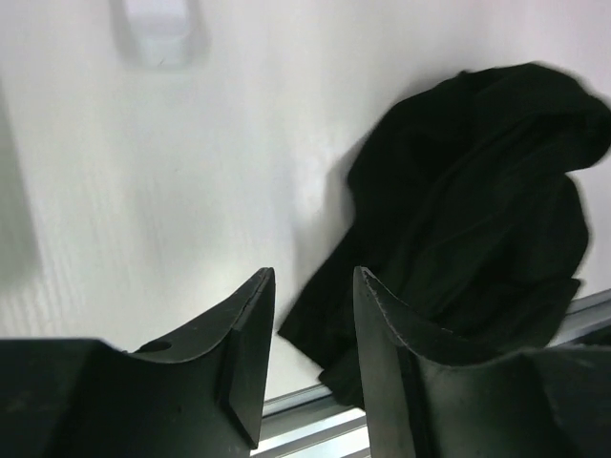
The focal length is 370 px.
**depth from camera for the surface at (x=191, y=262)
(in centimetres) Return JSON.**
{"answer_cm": 22.7}

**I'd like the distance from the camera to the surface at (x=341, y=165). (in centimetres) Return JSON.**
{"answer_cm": 24.7}

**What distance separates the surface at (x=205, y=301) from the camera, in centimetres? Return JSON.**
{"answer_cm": 23.4}

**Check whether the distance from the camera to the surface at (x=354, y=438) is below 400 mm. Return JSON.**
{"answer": true}

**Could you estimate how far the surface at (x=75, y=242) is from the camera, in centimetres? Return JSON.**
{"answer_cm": 20.5}

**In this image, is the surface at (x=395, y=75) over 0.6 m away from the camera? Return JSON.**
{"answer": false}

